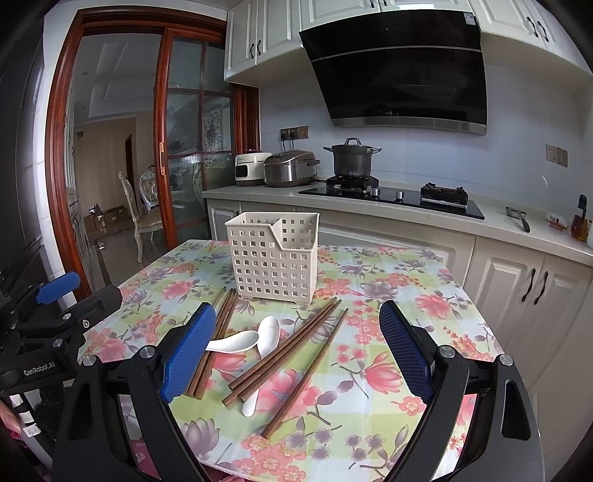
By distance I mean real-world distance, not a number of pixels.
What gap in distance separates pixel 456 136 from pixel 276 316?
126.2 cm

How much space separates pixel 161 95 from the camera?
106.7 centimetres

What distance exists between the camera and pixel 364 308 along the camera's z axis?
0.384 m

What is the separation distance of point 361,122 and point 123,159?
571.7 centimetres

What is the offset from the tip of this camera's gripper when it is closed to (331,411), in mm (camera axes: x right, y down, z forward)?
(36, 149, 74)

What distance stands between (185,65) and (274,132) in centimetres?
93.2

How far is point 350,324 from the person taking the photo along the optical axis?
1.130 ft

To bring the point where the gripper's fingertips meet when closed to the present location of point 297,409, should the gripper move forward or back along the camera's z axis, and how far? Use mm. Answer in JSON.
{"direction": "forward", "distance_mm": 79}

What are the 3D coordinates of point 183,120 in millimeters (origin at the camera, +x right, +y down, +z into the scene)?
(-821, -891, 1310)

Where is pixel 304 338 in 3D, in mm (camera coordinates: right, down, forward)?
(10, 134, 309)

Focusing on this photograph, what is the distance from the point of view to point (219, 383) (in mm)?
239

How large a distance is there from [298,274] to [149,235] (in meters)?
3.545

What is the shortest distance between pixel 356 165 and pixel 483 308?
2.722 feet

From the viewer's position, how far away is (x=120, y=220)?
14.221 feet

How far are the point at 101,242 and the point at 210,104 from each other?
3.764 m

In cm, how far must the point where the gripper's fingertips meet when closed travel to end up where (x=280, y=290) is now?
27.4

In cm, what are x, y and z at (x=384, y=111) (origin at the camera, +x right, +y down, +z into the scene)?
(46.5, -71.8, 101.6)

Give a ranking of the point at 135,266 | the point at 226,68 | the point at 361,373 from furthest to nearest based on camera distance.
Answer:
the point at 135,266, the point at 226,68, the point at 361,373

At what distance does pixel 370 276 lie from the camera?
1.611 ft

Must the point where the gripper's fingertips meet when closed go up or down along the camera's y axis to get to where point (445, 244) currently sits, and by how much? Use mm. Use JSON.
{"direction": "up", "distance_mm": 38}

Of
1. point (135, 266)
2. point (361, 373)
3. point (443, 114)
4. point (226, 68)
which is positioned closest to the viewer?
point (361, 373)

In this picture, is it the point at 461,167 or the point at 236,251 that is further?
the point at 461,167

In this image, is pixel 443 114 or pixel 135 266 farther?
pixel 135 266

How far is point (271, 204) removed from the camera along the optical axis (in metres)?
1.097

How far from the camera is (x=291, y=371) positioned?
0.863 feet

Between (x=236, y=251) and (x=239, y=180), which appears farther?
(x=239, y=180)

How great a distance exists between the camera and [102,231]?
368.0 centimetres
